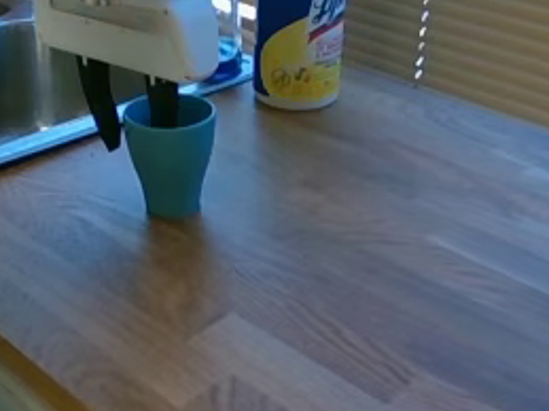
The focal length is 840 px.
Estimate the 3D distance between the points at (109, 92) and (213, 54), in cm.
15.0
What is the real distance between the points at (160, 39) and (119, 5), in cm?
5.1
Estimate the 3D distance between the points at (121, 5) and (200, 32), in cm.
7.9
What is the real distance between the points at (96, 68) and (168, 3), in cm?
14.8
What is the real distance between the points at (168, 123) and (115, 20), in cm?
9.8
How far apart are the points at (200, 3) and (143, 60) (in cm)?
7.5
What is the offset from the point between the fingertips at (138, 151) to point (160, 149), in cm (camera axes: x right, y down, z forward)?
2.4, 0.2, -4.1
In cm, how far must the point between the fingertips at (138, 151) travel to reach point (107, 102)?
5.5
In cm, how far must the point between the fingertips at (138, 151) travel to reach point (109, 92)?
6.2
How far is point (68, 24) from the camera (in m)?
0.747
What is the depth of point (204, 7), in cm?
66.2
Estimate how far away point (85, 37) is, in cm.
73.9
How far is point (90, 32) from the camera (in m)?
0.732
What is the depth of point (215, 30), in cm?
67.4
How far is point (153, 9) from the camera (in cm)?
66.5
